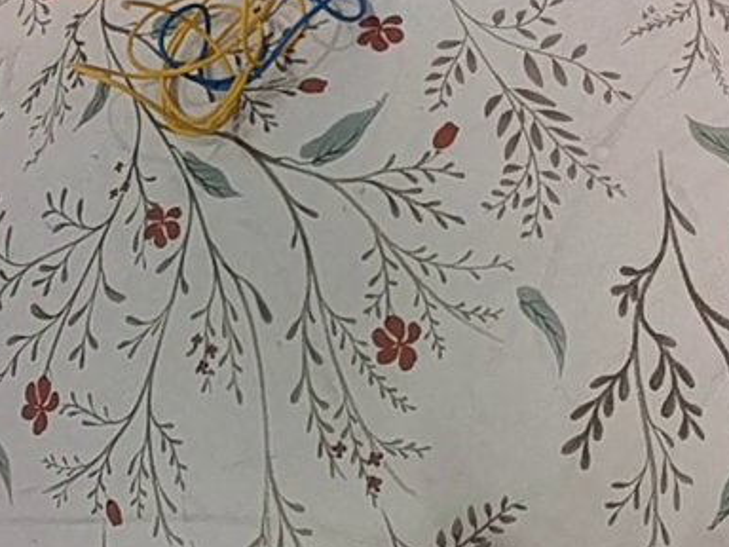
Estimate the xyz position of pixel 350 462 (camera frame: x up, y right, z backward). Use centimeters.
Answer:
(-4.9, -0.4, -16.4)

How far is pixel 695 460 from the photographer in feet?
0.462

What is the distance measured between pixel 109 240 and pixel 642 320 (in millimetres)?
168

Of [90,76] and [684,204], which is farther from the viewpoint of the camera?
[90,76]

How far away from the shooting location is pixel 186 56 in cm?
22.7

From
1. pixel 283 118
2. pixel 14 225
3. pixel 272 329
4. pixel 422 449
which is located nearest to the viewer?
pixel 422 449

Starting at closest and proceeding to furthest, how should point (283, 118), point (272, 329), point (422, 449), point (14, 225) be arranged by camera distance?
point (422, 449) < point (272, 329) < point (283, 118) < point (14, 225)

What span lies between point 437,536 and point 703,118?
0.452ft

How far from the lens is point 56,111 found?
0.783 ft

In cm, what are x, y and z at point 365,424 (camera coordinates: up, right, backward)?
(-3.9, 0.0, -16.6)

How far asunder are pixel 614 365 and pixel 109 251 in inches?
6.34

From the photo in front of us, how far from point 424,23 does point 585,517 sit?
0.515ft

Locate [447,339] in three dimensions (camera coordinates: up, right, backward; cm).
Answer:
(-1.7, 2.2, -16.8)

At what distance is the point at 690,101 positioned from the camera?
17.0 cm

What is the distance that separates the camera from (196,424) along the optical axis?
0.179 m

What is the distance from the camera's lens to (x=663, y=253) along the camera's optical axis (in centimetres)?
15.9

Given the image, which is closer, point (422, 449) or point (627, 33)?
point (422, 449)

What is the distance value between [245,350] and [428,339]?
52mm

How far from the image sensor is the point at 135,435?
0.599 ft

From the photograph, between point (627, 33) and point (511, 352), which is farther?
point (627, 33)

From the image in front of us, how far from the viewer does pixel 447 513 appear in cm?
15.3

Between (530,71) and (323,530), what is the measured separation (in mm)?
145

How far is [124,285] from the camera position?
20.1 cm
